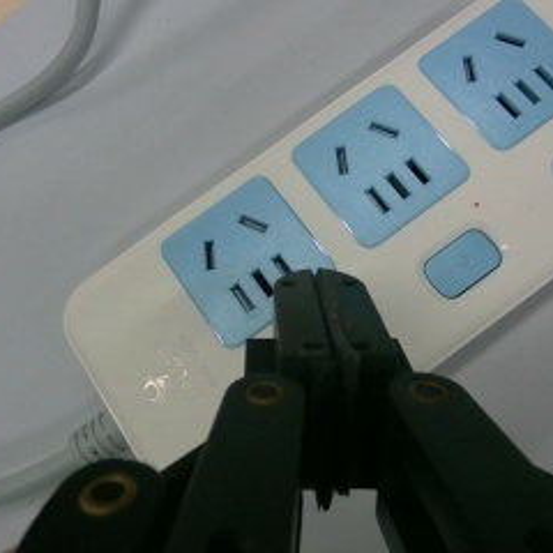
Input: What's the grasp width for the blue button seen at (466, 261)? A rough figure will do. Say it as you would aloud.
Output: One centimetre.
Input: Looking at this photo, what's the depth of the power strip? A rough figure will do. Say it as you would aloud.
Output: Thirteen centimetres.
